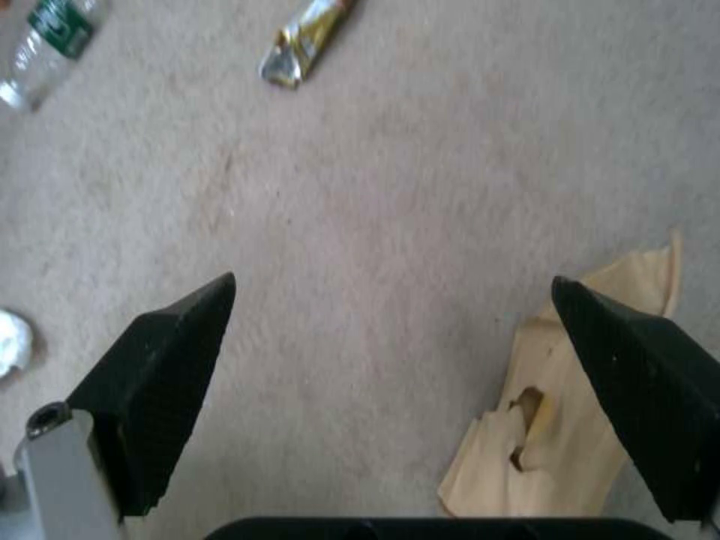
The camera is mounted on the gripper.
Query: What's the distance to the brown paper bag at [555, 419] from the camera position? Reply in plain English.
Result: That's 21.5 centimetres.
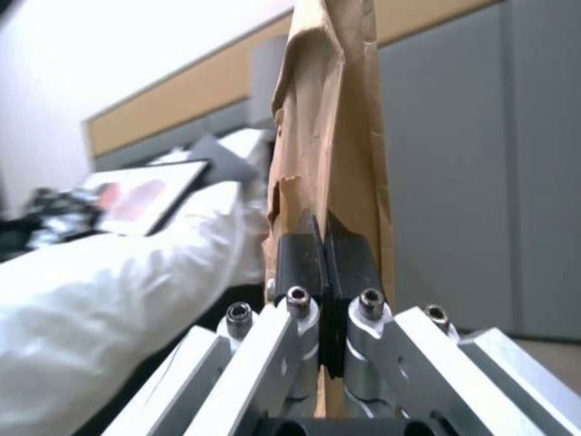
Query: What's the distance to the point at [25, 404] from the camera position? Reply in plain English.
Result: That's 54.3 centimetres.
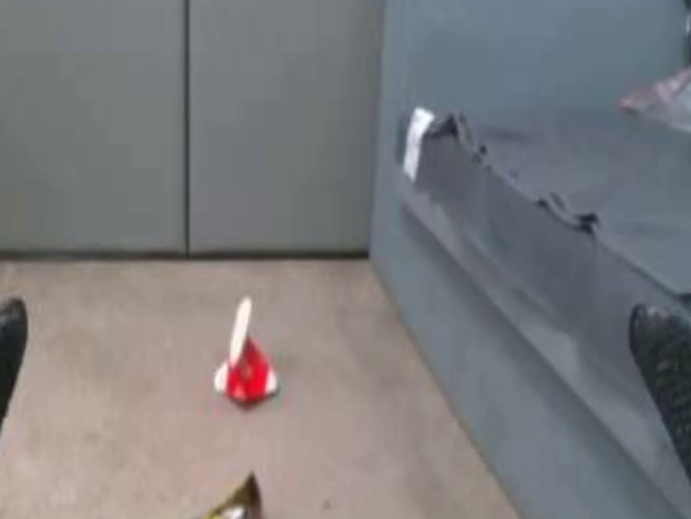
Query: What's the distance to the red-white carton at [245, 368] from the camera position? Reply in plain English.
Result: That's 103.8 centimetres.
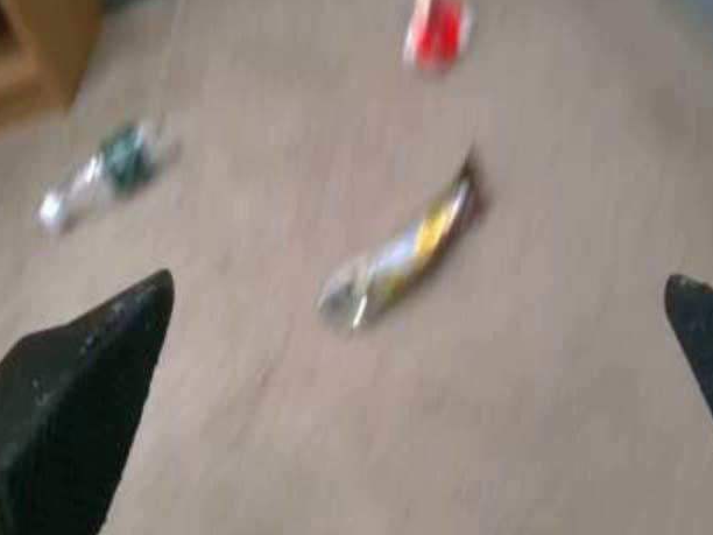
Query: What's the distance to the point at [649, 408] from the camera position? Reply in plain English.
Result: That's 40.0 centimetres.
